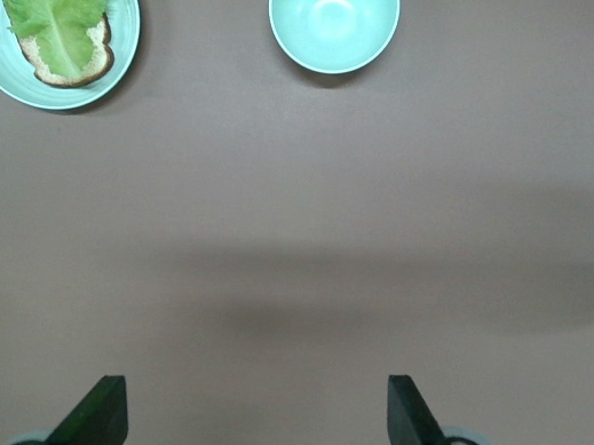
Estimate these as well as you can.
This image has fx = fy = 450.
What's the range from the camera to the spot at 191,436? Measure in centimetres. 59.1 cm.
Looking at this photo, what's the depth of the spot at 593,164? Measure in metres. 0.535 m.
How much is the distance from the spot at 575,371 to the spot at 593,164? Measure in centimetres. 26.5 cm.
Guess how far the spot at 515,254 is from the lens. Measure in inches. 21.7 in.
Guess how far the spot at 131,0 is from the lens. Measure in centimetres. 48.6 cm.
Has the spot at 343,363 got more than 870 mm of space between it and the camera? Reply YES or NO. NO.
